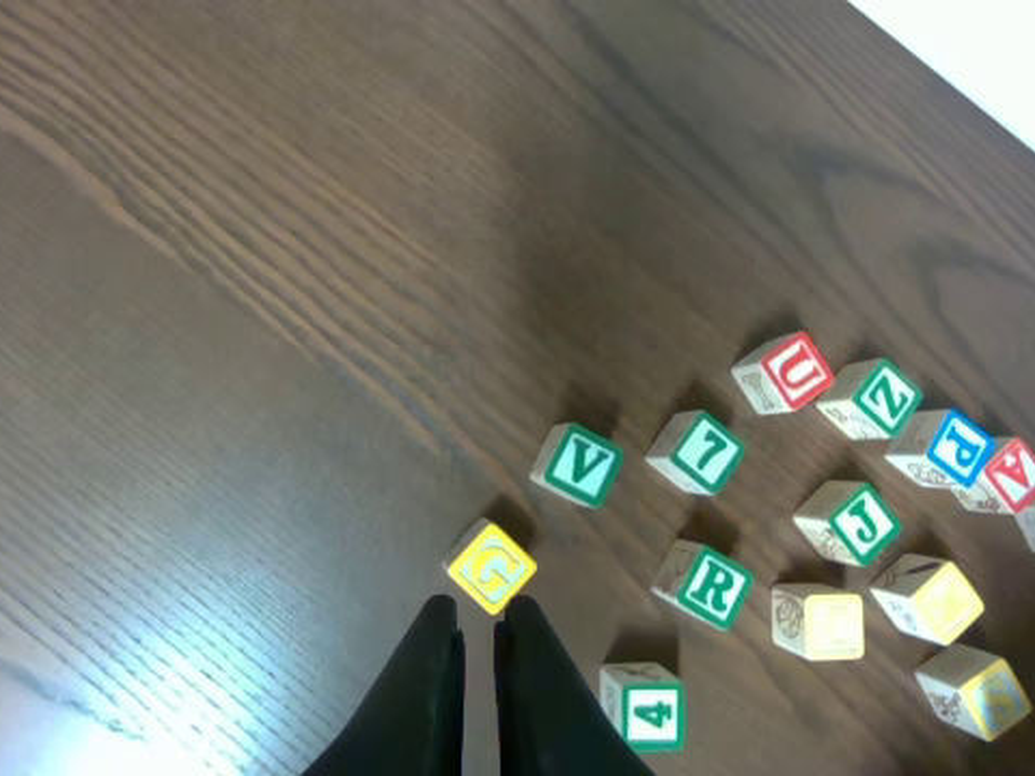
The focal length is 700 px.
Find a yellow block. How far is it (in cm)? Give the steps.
Pixel: (494, 567)
Edges: (468, 592), (516, 545)
Size in the image = sqrt((516 - 468)**2 + (592 - 545)**2) = 67 px
Real size ~ 2.9 cm
Distance from the camera = focal length * real size / size in the image = 700 * 2.9 / 67 = 30.3 cm
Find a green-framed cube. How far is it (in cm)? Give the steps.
Pixel: (695, 453)
Edges: (664, 428), (729, 477)
Size in the image = sqrt((729 - 664)**2 + (477 - 428)**2) = 81 px
Real size ~ 3.8 cm
Distance from the camera = focal length * real size / size in the image = 700 * 3.8 / 81 = 32.8 cm
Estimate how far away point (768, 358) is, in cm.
33.9
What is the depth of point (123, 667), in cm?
31.4
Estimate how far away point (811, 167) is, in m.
0.385
